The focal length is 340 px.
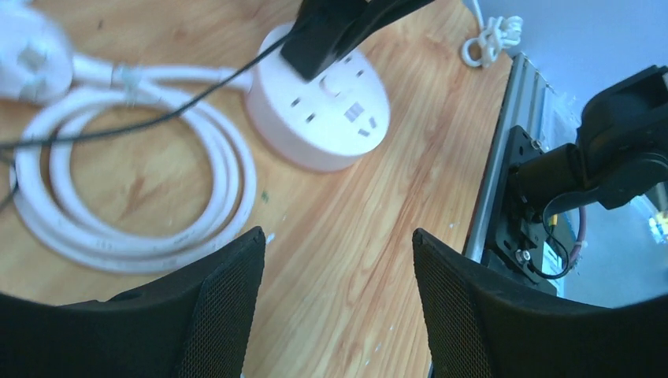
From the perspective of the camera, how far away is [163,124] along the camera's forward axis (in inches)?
7.31

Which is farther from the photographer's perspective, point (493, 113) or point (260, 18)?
point (493, 113)

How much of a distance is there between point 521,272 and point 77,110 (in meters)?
0.351

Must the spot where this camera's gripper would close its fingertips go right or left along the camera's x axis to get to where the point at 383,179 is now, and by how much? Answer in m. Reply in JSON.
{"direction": "right", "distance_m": 0.034}

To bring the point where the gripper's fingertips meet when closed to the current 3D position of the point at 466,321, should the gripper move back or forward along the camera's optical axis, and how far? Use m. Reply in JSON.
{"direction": "back", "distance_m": 0.064}

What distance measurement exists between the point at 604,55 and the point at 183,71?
0.610 m

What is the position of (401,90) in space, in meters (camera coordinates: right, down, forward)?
(0.058, -0.096, 0.323)

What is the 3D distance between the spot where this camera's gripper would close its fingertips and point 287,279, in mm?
60

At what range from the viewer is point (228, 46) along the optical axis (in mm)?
230

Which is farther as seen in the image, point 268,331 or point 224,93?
point 224,93

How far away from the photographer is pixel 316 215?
0.717 feet

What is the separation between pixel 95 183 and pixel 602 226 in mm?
580

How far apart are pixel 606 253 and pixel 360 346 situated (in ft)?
1.377

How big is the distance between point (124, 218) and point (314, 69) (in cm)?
13.0

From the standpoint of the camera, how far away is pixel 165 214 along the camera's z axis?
0.556 feet

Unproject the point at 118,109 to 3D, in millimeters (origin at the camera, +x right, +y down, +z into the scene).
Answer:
(-115, -43, 175)

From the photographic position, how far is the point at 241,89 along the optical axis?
0.218 m

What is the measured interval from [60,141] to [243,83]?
0.331 ft

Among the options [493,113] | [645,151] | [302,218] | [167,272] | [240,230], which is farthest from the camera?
[493,113]

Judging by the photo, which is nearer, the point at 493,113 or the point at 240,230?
the point at 240,230

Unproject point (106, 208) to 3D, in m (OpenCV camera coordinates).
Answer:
(-0.108, 0.007, 0.156)

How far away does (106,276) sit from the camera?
0.483 ft

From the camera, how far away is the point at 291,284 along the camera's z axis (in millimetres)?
192

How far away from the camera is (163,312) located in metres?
0.065

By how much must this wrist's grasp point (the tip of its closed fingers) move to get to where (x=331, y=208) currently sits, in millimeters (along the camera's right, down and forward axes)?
(-5, -8, 78)

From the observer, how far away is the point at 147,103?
181mm

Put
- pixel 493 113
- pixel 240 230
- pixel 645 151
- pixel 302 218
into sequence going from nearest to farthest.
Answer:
1. pixel 240 230
2. pixel 302 218
3. pixel 645 151
4. pixel 493 113
